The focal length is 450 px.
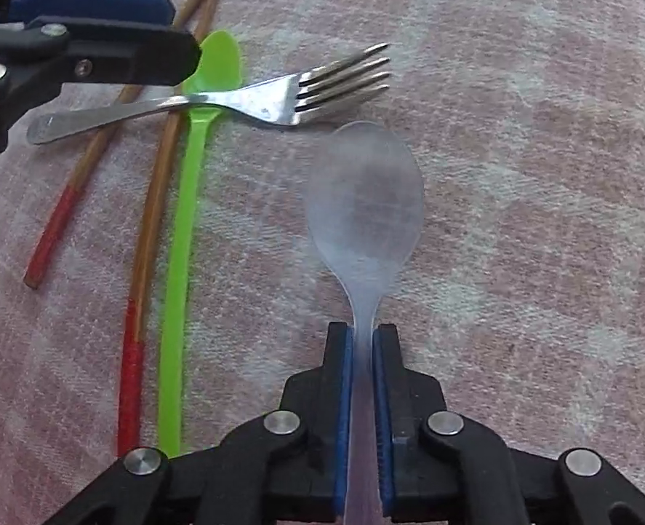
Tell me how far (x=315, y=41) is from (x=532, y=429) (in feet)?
0.520

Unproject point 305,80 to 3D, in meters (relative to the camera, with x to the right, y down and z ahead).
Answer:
(-0.007, -0.067, 0.156)

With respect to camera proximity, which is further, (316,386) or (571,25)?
(571,25)

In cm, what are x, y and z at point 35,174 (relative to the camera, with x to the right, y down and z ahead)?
(-14.5, -4.0, 18.8)

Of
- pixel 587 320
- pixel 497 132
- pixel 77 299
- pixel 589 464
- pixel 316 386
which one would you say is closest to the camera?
pixel 589 464

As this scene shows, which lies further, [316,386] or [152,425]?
[152,425]

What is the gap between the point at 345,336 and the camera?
11.1 cm

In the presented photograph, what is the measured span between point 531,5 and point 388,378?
0.153m

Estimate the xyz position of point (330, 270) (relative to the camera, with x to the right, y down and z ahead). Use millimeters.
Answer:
(2, 2, 138)

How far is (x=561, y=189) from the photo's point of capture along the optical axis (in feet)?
0.412

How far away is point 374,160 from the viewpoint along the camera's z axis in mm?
143

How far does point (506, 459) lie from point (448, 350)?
0.186 ft

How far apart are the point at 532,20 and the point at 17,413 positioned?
0.273 metres

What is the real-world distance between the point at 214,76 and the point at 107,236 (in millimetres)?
77

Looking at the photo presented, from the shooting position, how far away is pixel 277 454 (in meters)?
0.074

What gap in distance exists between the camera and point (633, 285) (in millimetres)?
113

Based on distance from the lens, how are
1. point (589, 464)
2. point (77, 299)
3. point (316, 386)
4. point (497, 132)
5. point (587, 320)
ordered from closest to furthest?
point (589, 464), point (316, 386), point (587, 320), point (497, 132), point (77, 299)

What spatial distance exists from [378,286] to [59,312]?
0.130 m

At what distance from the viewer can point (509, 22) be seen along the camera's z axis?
0.144 meters

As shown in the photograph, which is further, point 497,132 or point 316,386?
point 497,132

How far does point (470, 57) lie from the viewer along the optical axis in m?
0.145

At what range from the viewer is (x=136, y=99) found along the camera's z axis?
0.181m

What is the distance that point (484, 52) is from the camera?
0.471 ft
